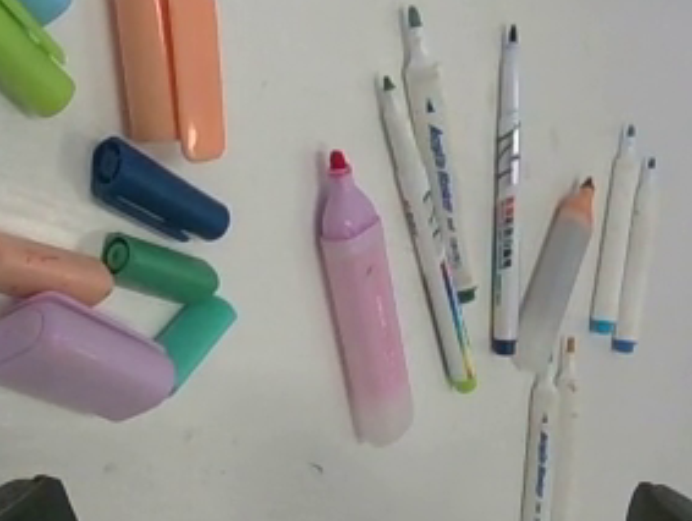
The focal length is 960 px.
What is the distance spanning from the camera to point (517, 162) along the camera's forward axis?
0.398m

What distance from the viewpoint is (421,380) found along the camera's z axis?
14.43 inches

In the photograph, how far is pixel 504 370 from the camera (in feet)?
1.399

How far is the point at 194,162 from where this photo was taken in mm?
260

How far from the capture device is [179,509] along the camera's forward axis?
262mm

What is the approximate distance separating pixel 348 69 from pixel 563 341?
8.65 inches

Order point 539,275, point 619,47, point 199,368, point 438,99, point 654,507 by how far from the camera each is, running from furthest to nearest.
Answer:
point 619,47 → point 539,275 → point 438,99 → point 199,368 → point 654,507

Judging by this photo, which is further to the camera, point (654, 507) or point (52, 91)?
point (52, 91)

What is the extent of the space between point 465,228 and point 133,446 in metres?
0.183

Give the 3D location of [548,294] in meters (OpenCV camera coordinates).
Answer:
(0.092, 0.016, 0.435)

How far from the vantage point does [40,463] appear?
8.79 inches

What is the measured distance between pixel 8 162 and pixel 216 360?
3.30 inches

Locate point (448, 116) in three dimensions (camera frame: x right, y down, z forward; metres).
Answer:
(0.039, -0.053, 0.367)

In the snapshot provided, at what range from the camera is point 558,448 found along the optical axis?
0.470 m

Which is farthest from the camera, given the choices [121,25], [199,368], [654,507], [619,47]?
[619,47]

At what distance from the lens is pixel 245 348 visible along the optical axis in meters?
0.281

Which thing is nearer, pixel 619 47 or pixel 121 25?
pixel 121 25

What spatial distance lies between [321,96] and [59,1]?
0.107 metres

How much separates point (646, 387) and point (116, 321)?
0.448m

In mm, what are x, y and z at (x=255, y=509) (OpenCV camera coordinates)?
(-28, 77, 290)

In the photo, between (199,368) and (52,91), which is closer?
(52,91)

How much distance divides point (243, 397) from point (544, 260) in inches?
8.08

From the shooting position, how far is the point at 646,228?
0.542 metres
